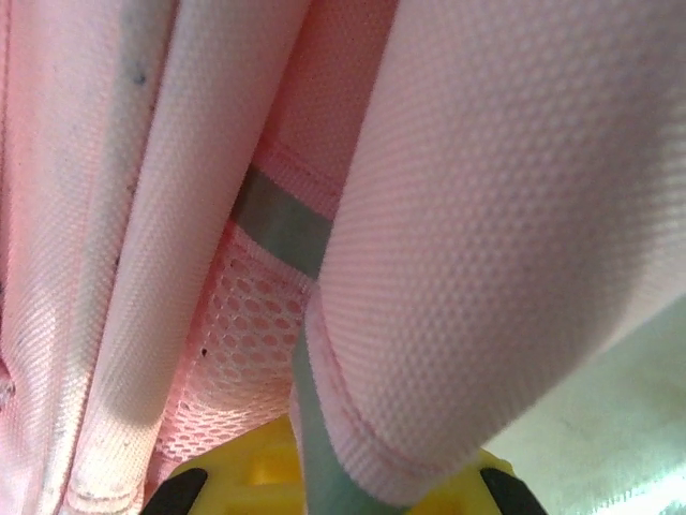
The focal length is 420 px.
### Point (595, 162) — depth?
38 millimetres

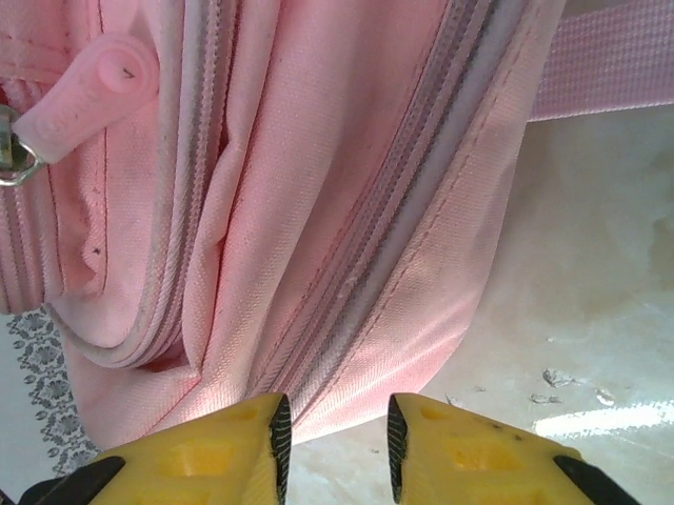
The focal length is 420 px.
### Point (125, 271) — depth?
108 millimetres

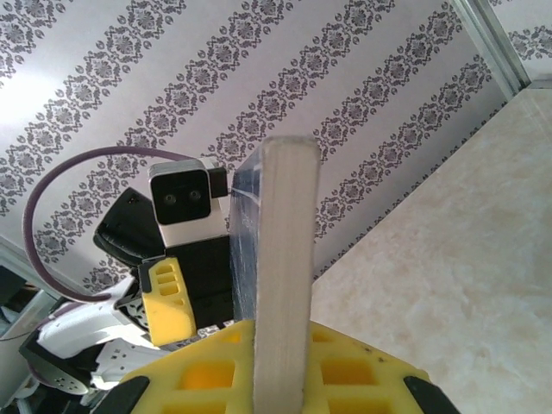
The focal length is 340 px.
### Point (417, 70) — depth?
715 millimetres

